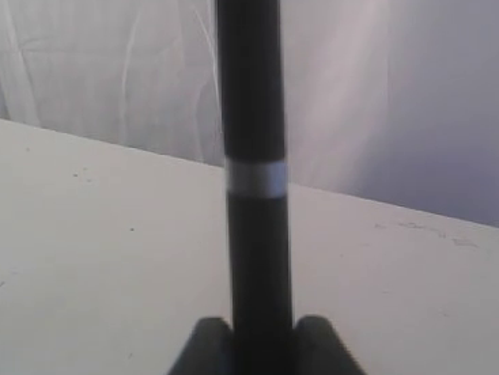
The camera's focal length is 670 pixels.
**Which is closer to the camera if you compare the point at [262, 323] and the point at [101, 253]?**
That's the point at [262, 323].

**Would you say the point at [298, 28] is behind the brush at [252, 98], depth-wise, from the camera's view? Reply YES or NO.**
YES

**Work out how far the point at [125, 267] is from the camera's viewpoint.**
59.3 cm or so.

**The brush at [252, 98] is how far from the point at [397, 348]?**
They're about 43.0 cm apart.

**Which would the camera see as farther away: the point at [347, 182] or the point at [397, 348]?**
I'd go with the point at [347, 182].

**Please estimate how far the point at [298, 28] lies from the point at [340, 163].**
Roughly 16.2 cm.

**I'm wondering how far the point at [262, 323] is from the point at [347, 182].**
Estimated: 69.0 cm.

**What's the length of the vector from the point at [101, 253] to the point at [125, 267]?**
Around 3.5 cm, point to point.

